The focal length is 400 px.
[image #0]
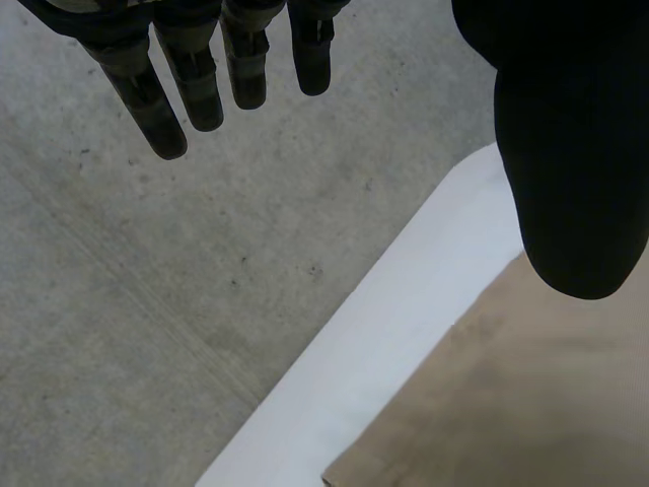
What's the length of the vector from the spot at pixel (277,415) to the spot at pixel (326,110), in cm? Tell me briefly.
About 53.7 cm apart.
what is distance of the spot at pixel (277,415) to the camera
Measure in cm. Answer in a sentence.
That's 50.2 cm.
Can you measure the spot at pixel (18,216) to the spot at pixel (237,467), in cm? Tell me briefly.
Straight line: 40.9 cm.
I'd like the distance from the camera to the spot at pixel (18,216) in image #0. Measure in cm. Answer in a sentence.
It's roughly 49.3 cm from the lens.
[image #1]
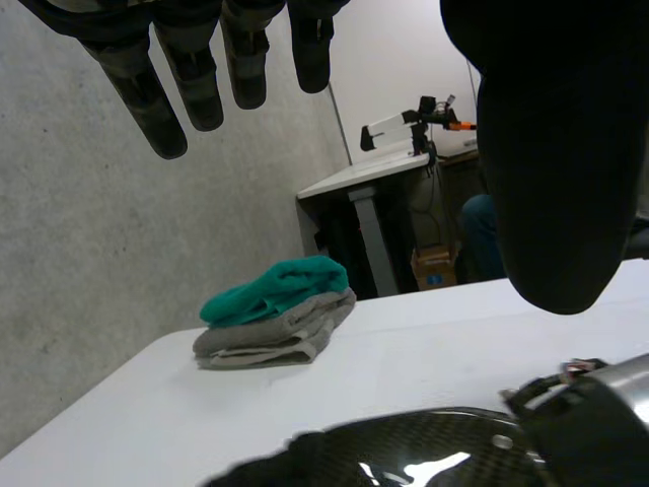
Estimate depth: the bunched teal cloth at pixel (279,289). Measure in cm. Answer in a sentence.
That's 57.6 cm.
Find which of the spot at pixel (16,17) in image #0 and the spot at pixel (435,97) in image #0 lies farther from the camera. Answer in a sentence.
The more distant is the spot at pixel (435,97) in image #0.
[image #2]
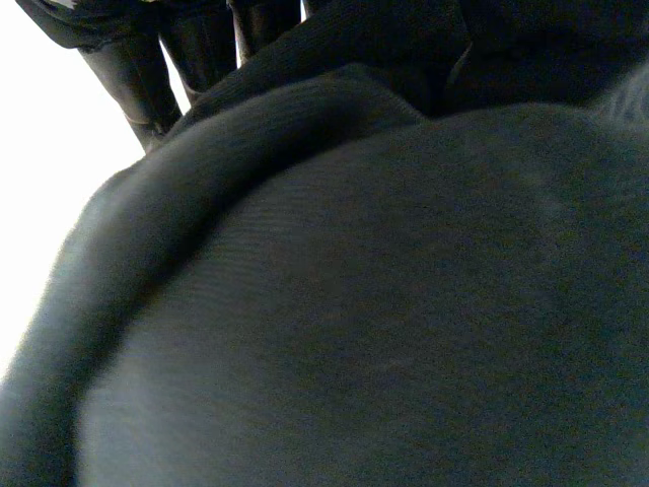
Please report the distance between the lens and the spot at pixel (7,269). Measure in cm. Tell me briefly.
52.2 cm or so.
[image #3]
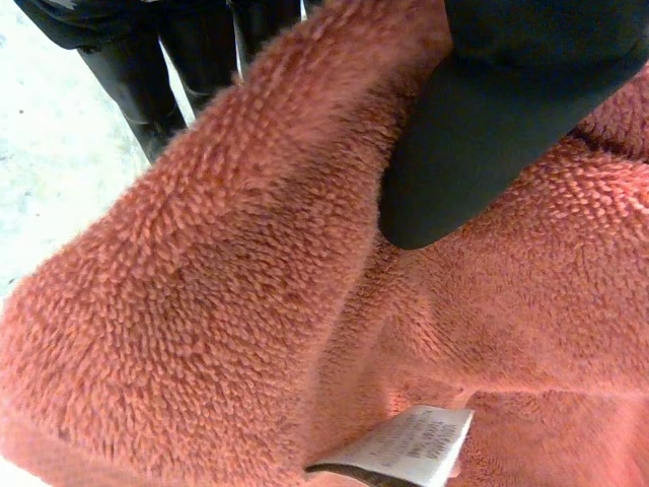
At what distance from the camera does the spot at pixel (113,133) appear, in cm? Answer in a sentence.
The spot at pixel (113,133) sits about 58.1 cm away.
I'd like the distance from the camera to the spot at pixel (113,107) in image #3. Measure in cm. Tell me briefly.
57.7 cm from the camera.
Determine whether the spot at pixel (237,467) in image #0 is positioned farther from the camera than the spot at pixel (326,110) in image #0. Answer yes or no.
no
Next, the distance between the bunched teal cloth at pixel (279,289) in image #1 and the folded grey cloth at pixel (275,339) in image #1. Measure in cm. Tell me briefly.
Straight line: 7.4 cm.
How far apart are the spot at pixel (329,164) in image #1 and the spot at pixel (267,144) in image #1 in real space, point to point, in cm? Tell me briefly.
About 75.5 cm apart.
